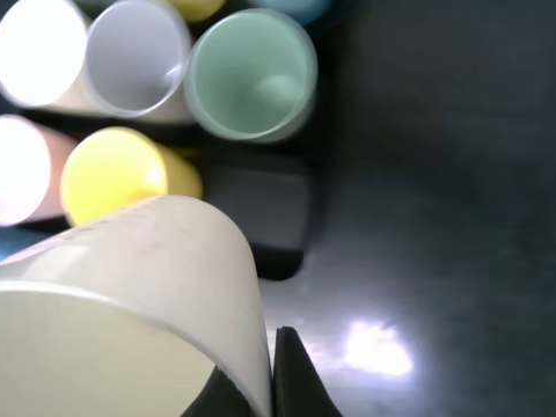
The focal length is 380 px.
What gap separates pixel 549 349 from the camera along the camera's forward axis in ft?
0.92

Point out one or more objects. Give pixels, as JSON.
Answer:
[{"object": "cream cup", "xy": [104, 302]}]

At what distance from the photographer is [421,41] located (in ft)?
0.95

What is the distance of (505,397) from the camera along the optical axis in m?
0.29

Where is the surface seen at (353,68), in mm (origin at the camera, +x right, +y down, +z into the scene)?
(59, -109, 299)

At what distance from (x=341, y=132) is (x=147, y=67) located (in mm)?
153

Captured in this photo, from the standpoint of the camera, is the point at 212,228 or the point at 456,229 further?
the point at 456,229

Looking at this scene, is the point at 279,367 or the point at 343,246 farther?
the point at 343,246

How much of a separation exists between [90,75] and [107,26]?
37mm

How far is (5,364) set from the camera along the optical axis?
0.330 feet

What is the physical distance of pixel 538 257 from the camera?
279 mm

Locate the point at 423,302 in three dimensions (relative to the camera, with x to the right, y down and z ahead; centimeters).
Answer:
(11.3, 7.4, 29.6)

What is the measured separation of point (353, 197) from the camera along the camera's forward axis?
30.4 cm

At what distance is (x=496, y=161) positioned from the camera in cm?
28.3

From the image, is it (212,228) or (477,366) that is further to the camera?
(477,366)

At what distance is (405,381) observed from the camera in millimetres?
300

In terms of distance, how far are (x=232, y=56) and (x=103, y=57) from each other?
0.09 m

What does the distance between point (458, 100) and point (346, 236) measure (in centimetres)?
13.2
